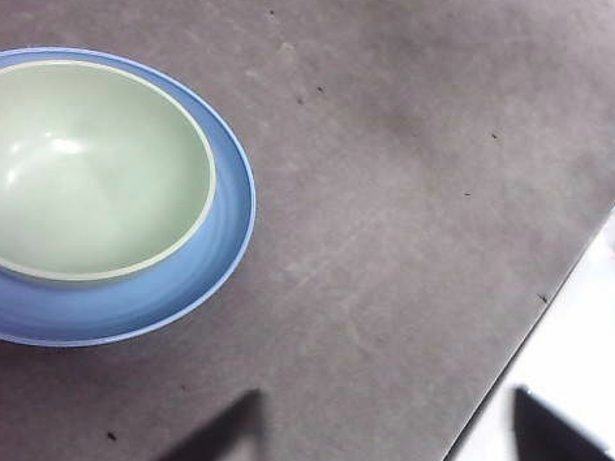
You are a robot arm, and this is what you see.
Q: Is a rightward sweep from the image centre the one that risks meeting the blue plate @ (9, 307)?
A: no
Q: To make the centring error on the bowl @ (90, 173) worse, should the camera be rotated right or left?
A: right
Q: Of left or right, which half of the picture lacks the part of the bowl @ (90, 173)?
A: right
